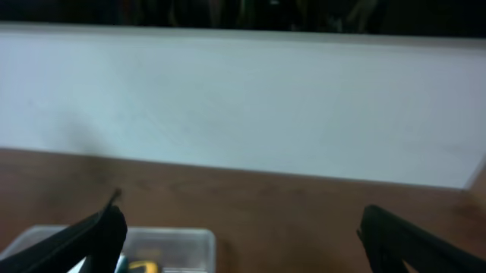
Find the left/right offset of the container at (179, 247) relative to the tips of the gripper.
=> 10.8 centimeters to the left.
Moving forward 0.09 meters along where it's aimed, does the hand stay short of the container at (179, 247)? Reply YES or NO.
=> YES.
